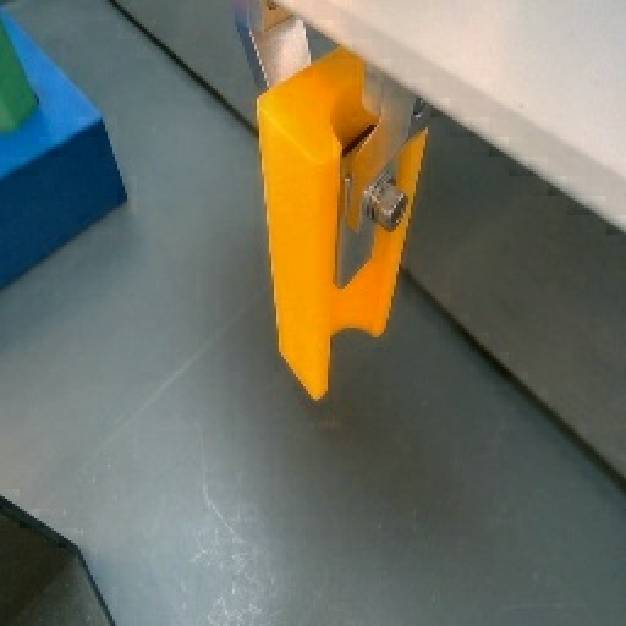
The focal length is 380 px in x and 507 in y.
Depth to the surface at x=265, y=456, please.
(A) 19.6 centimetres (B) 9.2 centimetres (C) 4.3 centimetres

A

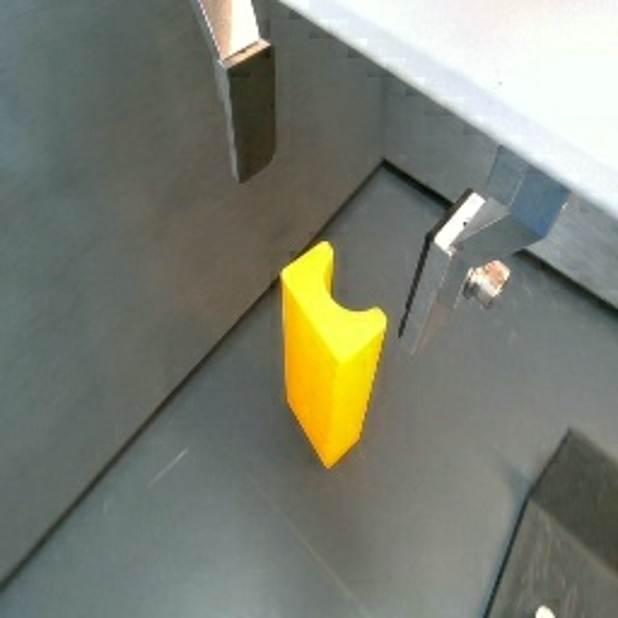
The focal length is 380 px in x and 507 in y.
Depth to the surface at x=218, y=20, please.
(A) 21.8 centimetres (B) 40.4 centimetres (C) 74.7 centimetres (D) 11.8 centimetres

D

